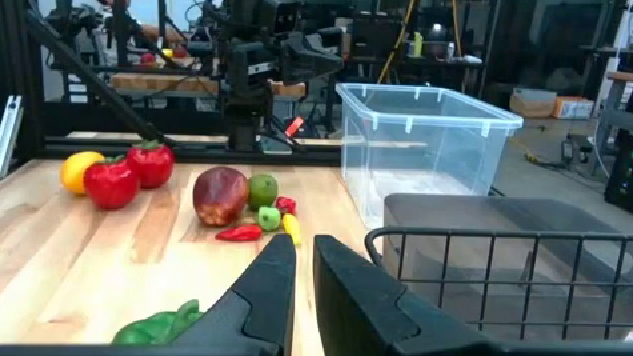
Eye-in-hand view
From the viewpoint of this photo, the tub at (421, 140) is 1.7 ft away.
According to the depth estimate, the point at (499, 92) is 16.5 ft from the camera.
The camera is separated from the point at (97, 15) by 6.6 ft.
